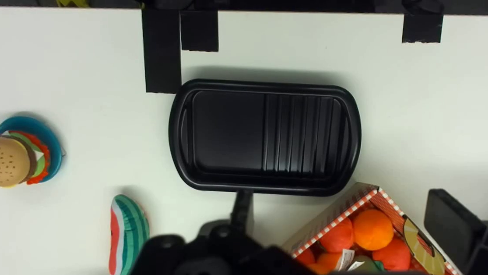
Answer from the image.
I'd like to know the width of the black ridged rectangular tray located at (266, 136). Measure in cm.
15 cm
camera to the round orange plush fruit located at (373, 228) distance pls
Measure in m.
0.44 m
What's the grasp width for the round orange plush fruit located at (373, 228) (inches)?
2 in
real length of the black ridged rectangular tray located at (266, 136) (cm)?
26 cm
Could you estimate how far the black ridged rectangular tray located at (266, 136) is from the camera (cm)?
45 cm
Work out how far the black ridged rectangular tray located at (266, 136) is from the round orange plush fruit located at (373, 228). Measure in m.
0.19 m
